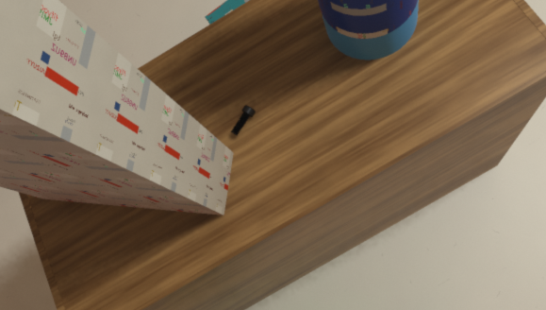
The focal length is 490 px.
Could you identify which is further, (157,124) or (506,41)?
(506,41)

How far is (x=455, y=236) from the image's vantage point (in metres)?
0.721

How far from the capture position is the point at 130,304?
0.451m

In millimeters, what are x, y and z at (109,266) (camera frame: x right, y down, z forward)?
(-154, 106, 467)

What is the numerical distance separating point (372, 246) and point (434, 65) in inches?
14.86

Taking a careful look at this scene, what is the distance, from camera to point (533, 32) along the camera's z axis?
0.428 meters

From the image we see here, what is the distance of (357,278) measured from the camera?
2.426 ft

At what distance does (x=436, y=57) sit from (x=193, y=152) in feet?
0.776

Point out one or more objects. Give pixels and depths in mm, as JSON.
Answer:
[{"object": "box", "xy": [34, 92], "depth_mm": 222}, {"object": "bolt", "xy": [243, 119], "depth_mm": 465}]

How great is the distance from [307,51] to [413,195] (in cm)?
24.4

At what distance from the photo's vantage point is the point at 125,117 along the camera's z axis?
0.292 m

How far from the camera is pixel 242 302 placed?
698 mm

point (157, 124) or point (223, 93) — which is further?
point (223, 93)

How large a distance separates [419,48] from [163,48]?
2.012ft

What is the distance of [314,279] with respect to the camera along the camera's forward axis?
755 millimetres

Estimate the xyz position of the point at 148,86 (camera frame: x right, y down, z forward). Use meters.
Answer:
(-0.079, -0.043, 0.314)

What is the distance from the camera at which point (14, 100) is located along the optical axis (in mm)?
212
